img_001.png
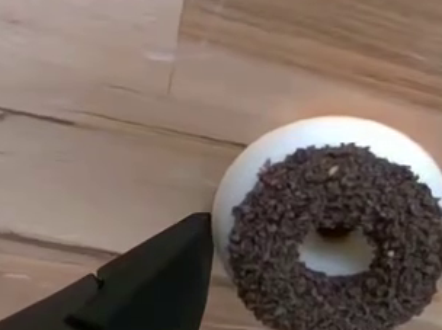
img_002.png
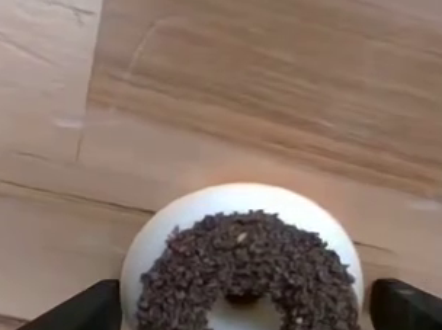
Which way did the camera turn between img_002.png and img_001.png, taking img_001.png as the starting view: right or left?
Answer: right
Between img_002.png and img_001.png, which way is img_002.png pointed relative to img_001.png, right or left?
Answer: right
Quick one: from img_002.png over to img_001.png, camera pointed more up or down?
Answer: down
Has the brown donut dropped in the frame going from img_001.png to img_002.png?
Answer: yes
